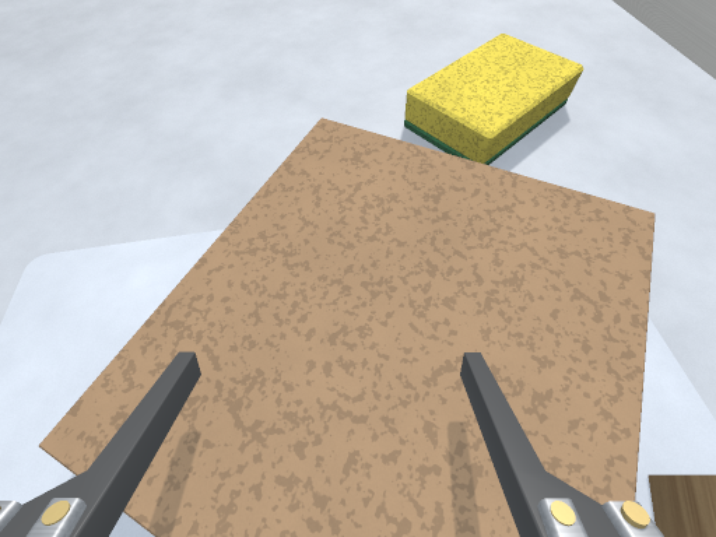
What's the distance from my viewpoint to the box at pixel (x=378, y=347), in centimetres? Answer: It's roughly 14.6 cm from the lens.
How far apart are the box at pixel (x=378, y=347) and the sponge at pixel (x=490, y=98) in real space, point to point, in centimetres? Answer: My estimate is 19.2 cm.
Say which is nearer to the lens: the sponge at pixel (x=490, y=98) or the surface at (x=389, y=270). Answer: The surface at (x=389, y=270), by the look of it.
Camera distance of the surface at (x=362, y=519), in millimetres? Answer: I'd say 115 mm.
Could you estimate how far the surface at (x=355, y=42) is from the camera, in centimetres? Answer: The surface at (x=355, y=42) sits about 33.8 cm away.
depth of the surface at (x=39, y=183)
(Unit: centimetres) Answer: Around 24.9 cm.
